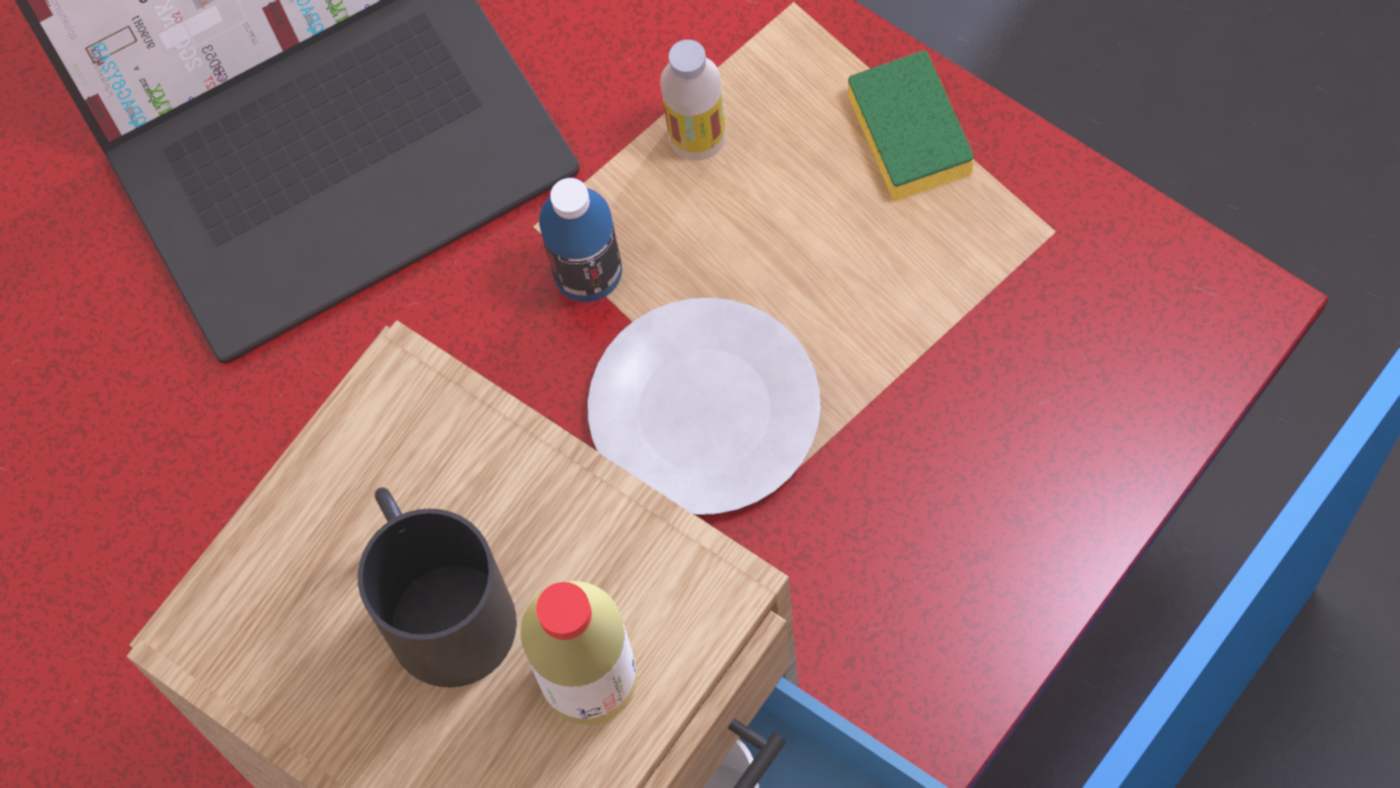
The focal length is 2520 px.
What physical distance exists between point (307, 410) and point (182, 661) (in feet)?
1.99

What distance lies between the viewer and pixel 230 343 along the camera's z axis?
2156mm

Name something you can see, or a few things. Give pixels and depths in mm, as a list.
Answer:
- laptop (300, 141): 2224 mm
- sponge (910, 125): 2170 mm

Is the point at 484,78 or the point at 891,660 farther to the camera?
the point at 484,78

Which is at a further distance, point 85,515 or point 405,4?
point 405,4

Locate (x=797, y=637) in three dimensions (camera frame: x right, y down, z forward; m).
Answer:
(0.079, 0.197, 2.041)

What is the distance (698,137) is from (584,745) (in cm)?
78.2

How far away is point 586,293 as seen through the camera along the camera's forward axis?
2146mm

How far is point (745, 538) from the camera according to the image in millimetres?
2075

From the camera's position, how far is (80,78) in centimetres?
217.2

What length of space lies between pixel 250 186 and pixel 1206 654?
0.93 m

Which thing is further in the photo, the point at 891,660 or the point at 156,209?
the point at 156,209

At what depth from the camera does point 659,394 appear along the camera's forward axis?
2.12 meters

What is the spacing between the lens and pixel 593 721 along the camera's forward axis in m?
1.52

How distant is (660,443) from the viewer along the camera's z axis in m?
2.11

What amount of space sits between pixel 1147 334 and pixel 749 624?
2.302 feet

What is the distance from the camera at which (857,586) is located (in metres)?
2.05

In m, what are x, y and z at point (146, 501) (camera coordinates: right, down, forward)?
(-0.465, 0.090, 2.119)
